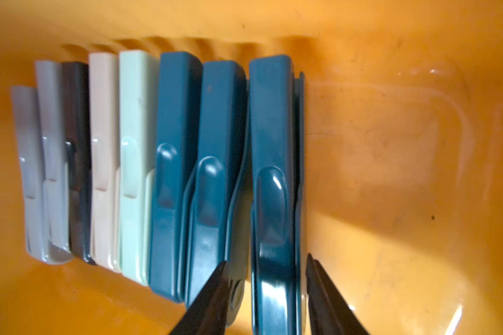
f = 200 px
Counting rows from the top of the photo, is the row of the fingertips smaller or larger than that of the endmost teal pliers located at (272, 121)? larger
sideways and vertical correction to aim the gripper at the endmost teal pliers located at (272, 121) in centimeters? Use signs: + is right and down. [-0.1, -6.3]
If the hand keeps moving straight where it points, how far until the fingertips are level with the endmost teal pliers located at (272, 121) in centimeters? 2.2
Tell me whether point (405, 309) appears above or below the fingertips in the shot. below
